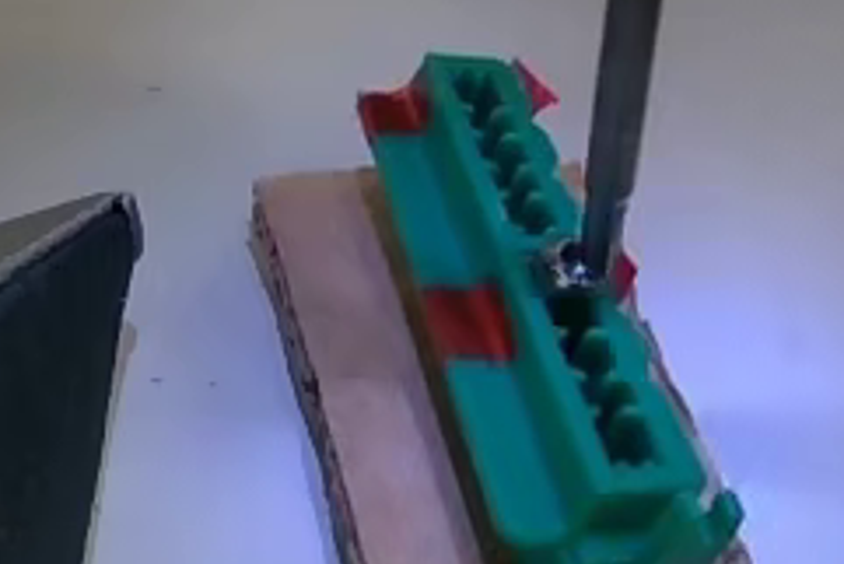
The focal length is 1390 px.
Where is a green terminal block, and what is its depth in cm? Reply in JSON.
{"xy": [611, 509], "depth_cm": 9.0}
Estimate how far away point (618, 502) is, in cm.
9.0
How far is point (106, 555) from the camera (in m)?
0.099
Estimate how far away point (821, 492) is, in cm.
10.5
